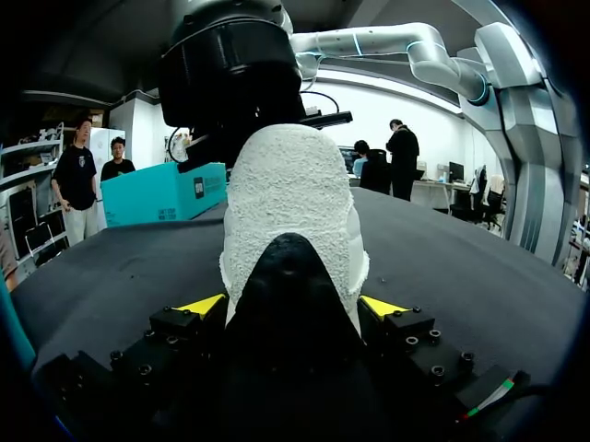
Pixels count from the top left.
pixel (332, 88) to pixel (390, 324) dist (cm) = 369.2
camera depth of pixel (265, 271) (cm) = 7.7
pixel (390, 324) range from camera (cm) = 6.5
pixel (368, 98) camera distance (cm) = 280.2
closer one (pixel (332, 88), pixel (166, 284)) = pixel (166, 284)
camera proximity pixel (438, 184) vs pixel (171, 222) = pixel (171, 222)
